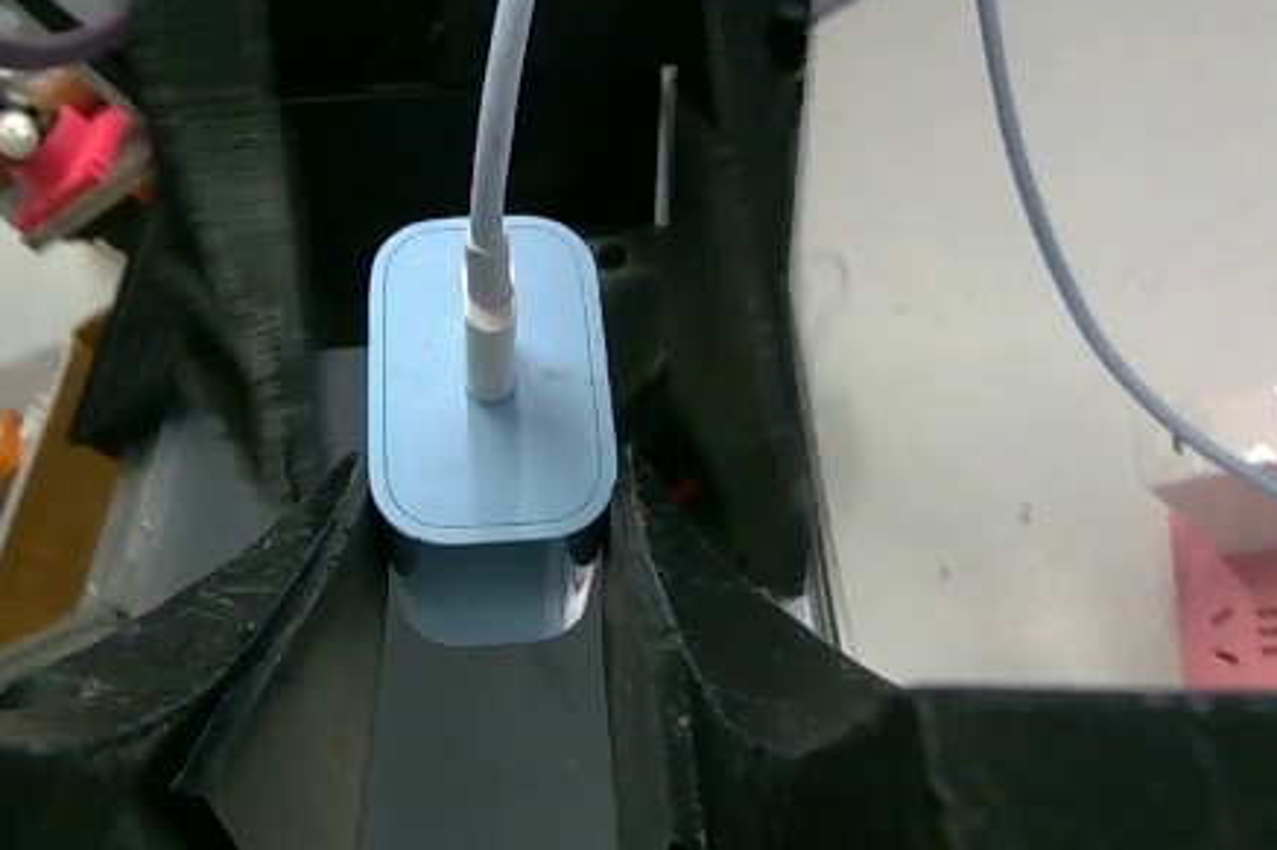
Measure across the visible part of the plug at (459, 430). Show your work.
True size ≈ 2.7 cm
Edge pixels: (369, 430), (615, 430)
Apparent size = 615 - 369 = 246 px
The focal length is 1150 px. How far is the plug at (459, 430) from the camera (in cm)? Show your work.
Distance from the camera = focal length * true size / apparent size = 1150 * 2.7 / 246 = 12.6 cm
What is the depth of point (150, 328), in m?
1.04
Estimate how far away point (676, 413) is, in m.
0.20
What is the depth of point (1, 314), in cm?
163.5
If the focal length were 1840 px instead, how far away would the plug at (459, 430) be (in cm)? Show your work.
Distance from the camera = focal length * true size / apparent size = 1840 * 2.7 / 246 = 20.2 cm
